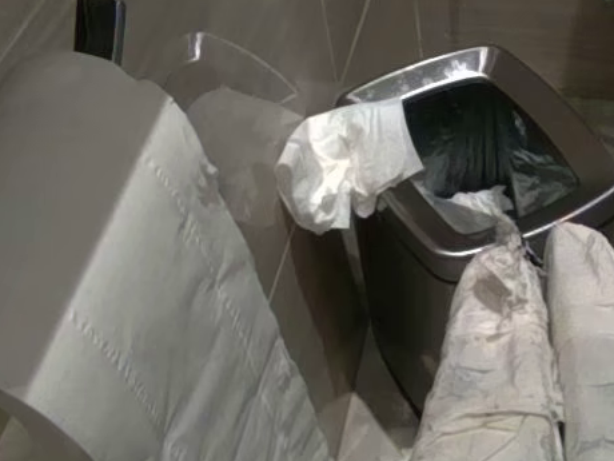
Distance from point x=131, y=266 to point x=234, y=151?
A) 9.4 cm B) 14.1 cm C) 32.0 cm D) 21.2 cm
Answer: C
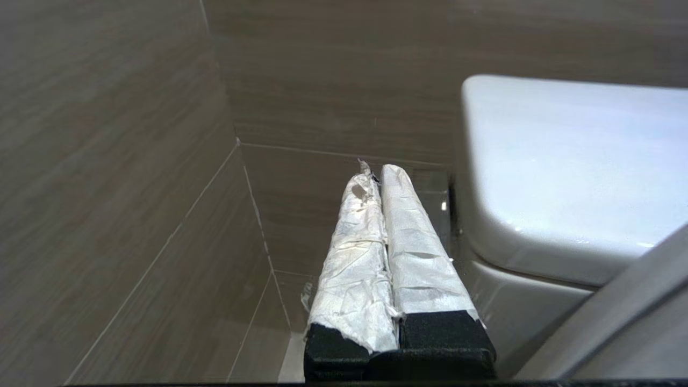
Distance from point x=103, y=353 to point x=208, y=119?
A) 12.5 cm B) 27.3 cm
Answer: B
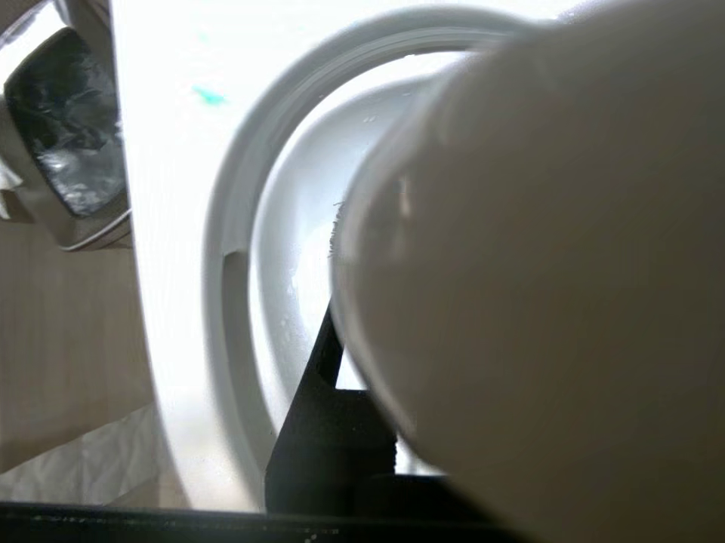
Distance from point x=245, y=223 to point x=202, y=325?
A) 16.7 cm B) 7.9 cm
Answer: B
